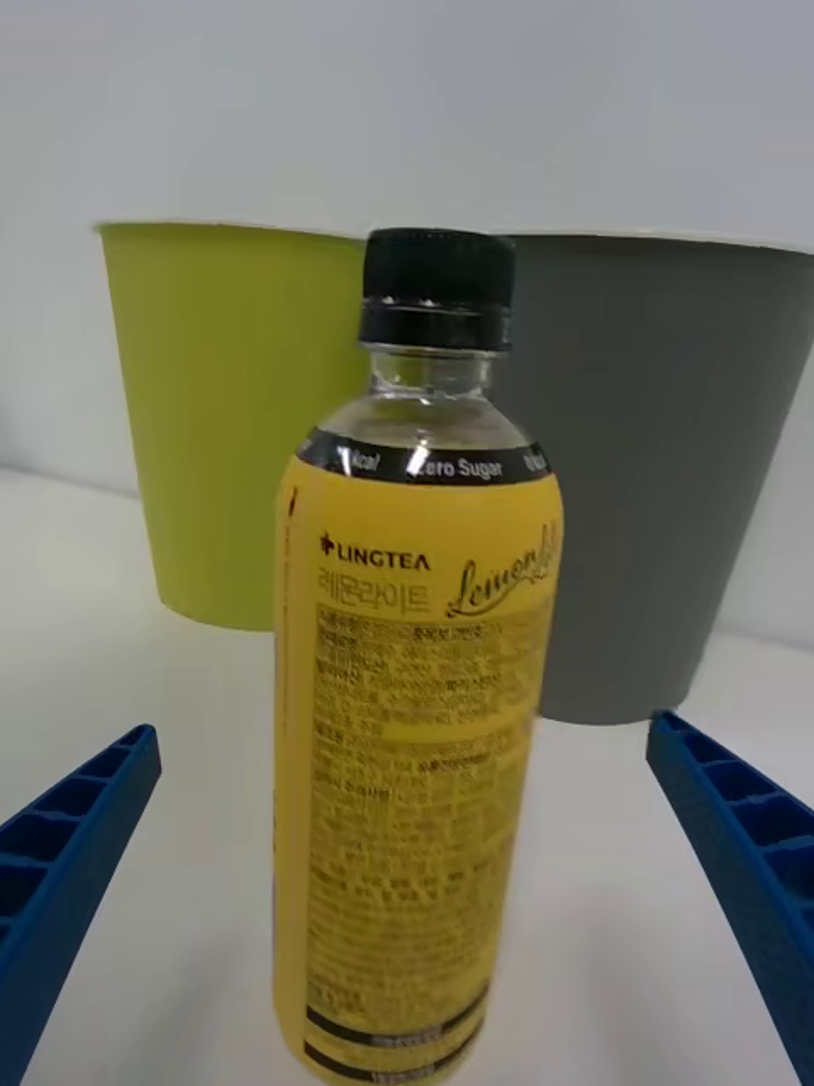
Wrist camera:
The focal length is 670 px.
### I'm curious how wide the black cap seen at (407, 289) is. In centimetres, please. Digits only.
2

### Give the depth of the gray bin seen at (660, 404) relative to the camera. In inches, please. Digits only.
11

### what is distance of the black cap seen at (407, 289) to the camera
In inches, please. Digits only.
5

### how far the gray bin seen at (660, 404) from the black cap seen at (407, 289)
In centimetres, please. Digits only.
18

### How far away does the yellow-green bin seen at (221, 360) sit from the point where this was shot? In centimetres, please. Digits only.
34

